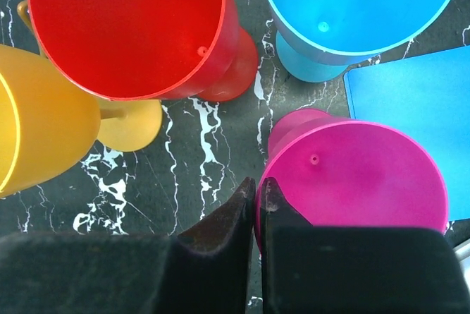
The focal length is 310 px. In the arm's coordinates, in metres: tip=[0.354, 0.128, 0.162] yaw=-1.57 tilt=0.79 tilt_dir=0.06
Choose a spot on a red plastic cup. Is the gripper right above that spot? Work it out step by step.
Red plastic cup: pixel (143, 38)
Where the gripper would land: (272, 153)
Gap right in the picture: about -0.074 m
Gap up in the picture: about 0.081 m
Picture right, in the arm's axes = (cos(yaw), sin(yaw)) = (cos(-1.57), sin(-1.57)) = (0.001, -1.000)
Picture up, in the arm's axes = (-sin(yaw), cos(yaw)) = (1.000, 0.001)
Move = gap right * picture right + gap up * picture up = -0.074 * (0.001, -1.000) + 0.081 * (1.000, 0.001) = (0.081, 0.074) m
Target = tip + move = (0.354, 0.128) + (0.081, 0.074) = (0.435, 0.202) m
Distance to move = sqrt(0.081^2 + 0.074^2) = 0.110 m
Lined up (within 0.02 m)? 0.110 >= 0.02, so no
